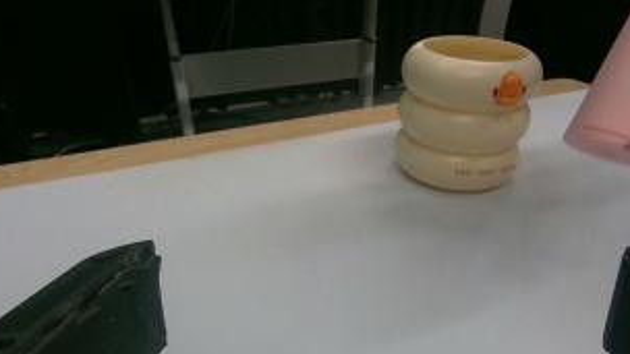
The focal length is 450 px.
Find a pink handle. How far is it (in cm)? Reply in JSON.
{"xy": [614, 127], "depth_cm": 18.3}
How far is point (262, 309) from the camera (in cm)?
24.4
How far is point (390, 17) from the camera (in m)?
2.201
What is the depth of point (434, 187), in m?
0.358
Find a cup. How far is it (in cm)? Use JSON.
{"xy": [471, 75], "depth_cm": 29.8}
